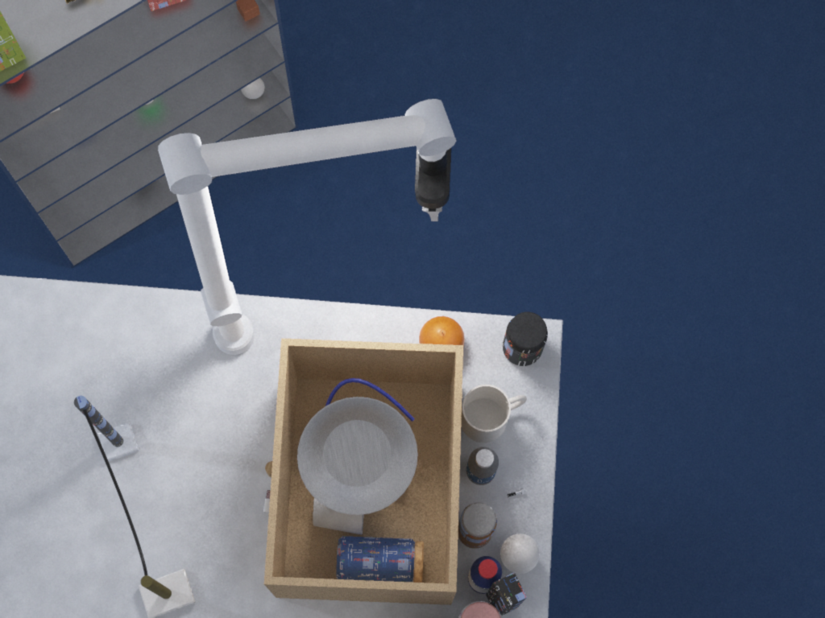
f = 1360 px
Input: Give me the depth of the mug near (x=487, y=412). Answer in a sentence.
Output: That's 8.0 ft.
Input: How far back from the lens is the plate near (x=357, y=455)? Answer in a sentence.
Output: Its depth is about 7.4 ft.
Input: How far apart are the mug near (x=487, y=412) and the box near (x=506, y=594) in real space, point to point? Tell me briefly.
Output: ~1.3 ft
Input: What's the depth of point (x=565, y=396) in this frame? Tell me briefly.
Output: Approximately 10.7 ft.
Input: how far is it the jar near (x=477, y=525) to the plate near (x=357, y=455)
Tell me briefly.
Output: About 0.7 ft.
Input: Say how far point (x=433, y=368) is from point (x=788, y=537). Tell me briefly.
Output: Around 4.1 ft, point to point.
